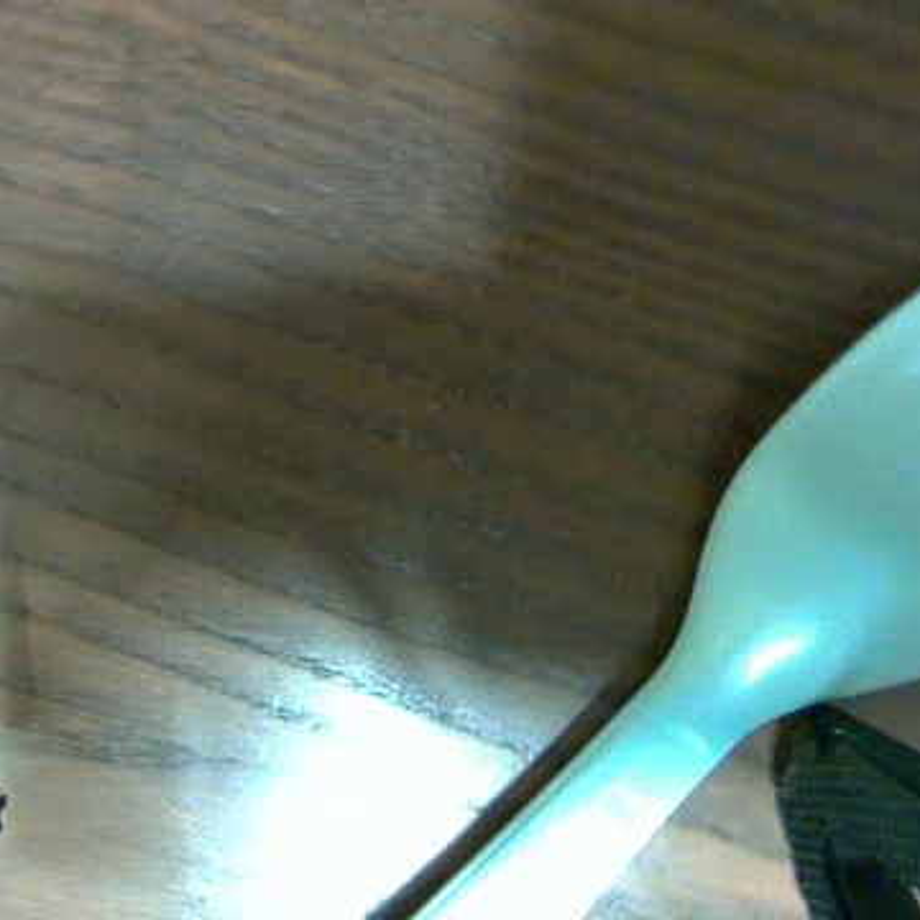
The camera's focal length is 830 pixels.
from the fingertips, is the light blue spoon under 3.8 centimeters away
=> No
